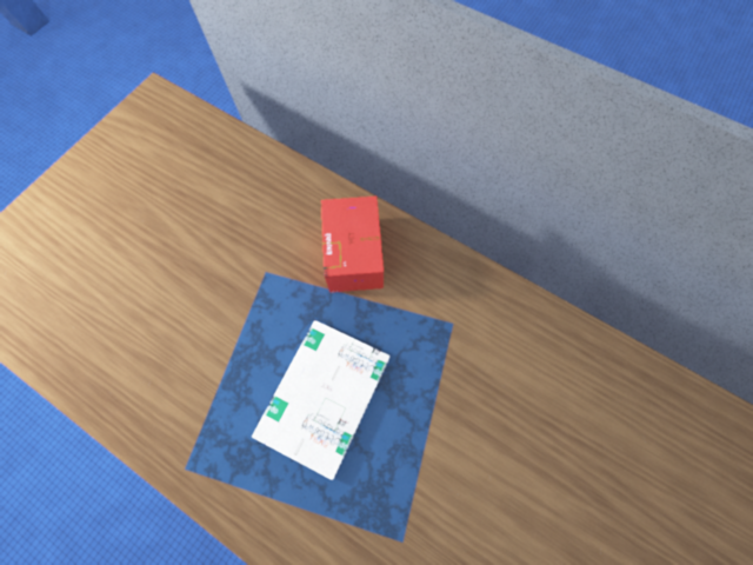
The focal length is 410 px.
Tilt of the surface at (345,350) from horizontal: 0 degrees
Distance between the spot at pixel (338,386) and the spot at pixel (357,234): 23.8 centimeters
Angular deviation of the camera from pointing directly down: 20 degrees
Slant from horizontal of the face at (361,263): 0 degrees
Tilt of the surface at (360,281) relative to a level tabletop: 90 degrees
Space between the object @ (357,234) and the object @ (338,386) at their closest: 5.7 centimeters
